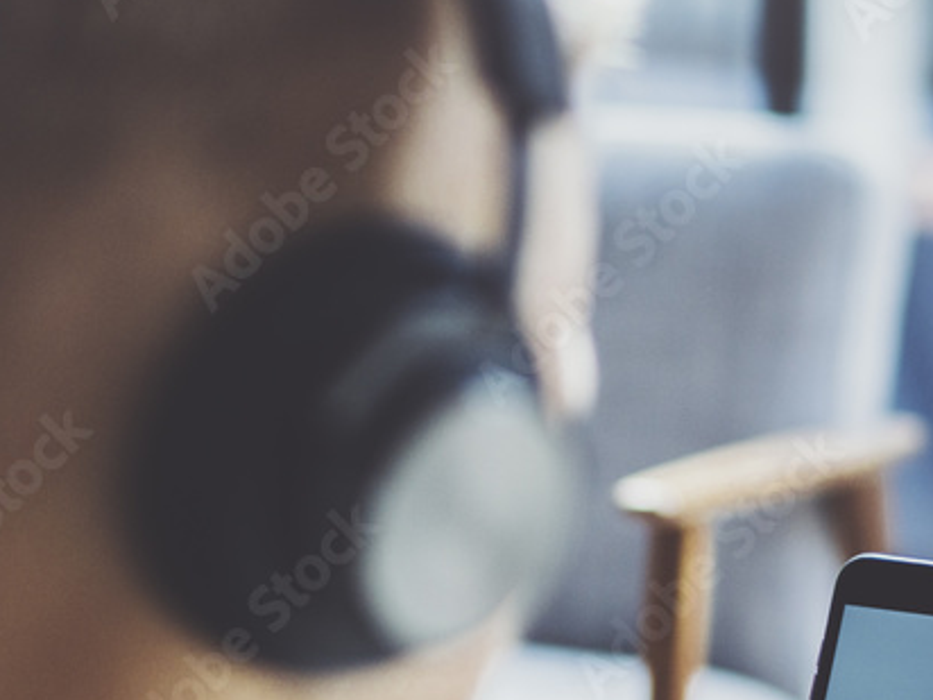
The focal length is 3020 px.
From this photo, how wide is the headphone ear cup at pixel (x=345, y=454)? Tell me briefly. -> The headphone ear cup at pixel (x=345, y=454) measures 87 mm across.
